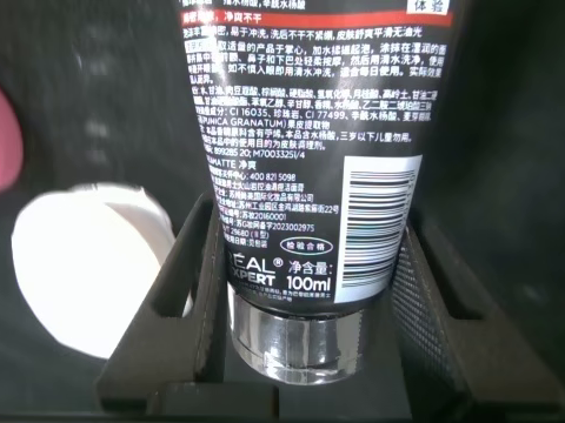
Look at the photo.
* **front-most of the point at (186, 129), the point at (307, 102):** point at (307, 102)
* **measured depth of the point at (517, 206) (mm):** 159
* **lens-to-point at (533, 94) distance (mm):** 142
